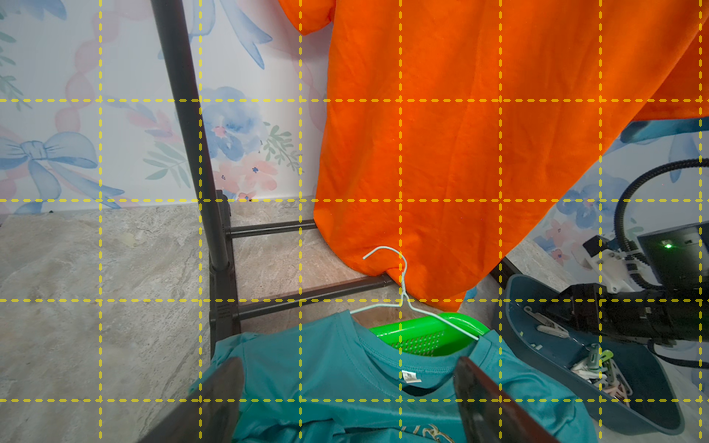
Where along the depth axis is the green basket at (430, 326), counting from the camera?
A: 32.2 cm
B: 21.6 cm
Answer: A: 32.2 cm
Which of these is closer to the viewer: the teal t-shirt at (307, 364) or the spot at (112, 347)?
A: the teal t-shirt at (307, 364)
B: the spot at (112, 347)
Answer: A: the teal t-shirt at (307, 364)
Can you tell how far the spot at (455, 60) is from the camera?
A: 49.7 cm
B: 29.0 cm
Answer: B: 29.0 cm
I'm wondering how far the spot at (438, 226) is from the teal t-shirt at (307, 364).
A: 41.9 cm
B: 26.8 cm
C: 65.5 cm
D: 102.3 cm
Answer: B: 26.8 cm
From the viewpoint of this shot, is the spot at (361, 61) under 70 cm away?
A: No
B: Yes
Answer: B: Yes
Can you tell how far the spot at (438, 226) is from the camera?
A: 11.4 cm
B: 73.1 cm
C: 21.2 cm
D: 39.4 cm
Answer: D: 39.4 cm
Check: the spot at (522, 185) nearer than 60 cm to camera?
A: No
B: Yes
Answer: B: Yes
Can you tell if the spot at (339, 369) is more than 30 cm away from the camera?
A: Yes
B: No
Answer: B: No
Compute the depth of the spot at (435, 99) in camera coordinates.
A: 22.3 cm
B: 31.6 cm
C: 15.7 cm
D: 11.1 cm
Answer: B: 31.6 cm
